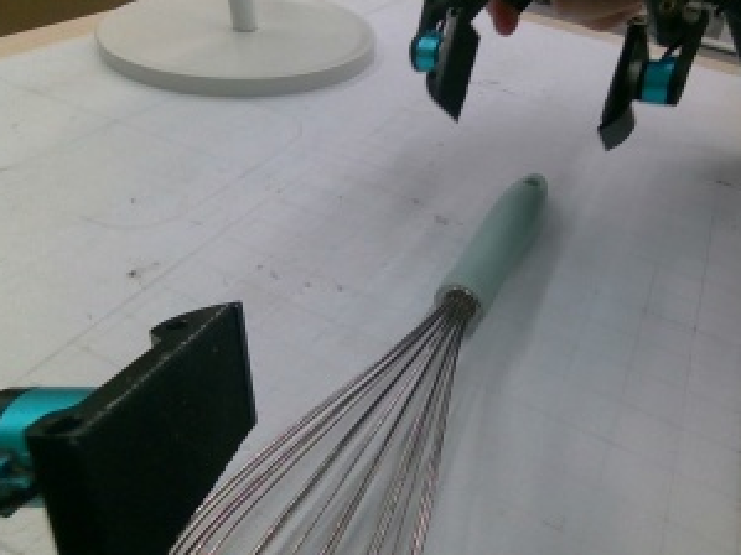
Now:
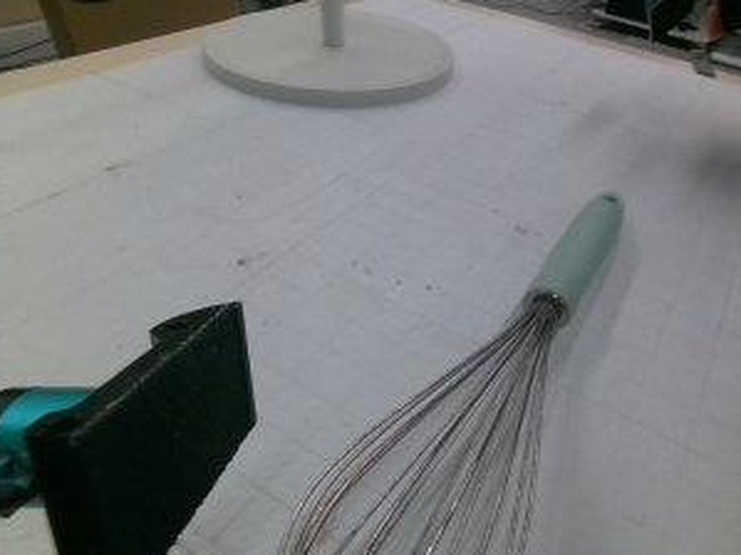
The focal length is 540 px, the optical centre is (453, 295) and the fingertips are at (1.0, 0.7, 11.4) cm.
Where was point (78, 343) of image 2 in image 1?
out of view
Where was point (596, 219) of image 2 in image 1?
[516, 204]
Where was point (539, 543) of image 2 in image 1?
out of view
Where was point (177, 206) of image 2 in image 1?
[60, 215]
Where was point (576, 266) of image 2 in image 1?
[492, 256]
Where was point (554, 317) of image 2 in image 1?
[467, 314]
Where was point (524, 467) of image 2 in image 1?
[429, 477]
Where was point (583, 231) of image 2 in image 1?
[502, 218]
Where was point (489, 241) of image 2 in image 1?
[407, 234]
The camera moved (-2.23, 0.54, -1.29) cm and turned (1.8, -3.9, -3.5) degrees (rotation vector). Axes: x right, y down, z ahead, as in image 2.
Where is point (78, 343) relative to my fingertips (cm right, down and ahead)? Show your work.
Same point in image 1: out of view, so can't triangulate
Depth by eye ≈ 20.7 cm
Right of the camera ≈ -14.6 cm
Down from the camera ≈ 1.9 cm
Offset = (right, down, depth) - fingertips = (-14.6, 1.9, 20.7) - (1.0, 0.7, 11.4) = (-15.6, 1.2, 9.3) cm
Would closing now pinch that exact spot? no
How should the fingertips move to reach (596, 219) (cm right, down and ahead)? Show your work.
Same point in image 1: (516, 204)
Lens distortion: small
Corrected for the turn = (516, 204) rotated by (-1.8, 3.9, 3.5) degrees = (558, 226)
Parallax in x = 558 - 596 = -38 px
Pixels from centre = 558 - 453 = 105 px
Depth = (focal length · move right - pixels from centre · move ahead) / parallax = (540 · (-2.23) - 105 · (-1.29)) / (-38) = (-1204.2 - (-135.45)) / (-38) = -1068.75 / (-38) = 28.1 cm
Right of the camera = (x - centre x) · depth / focal length = (596 - 453) · 28.1 / 540 = 7.4 cm
Down from the camera = (y - centre y) · depth / focal length = (219 - 295) · 28.1 / 540 = -4.0 cm
Offset = (right, down, depth) - fingertips = (7.4, -4.0, 28.1) - (1.0, 0.7, 11.4) = (6.4, -4.7, 16.7) cm
Would closing now pinch that exact spot? no
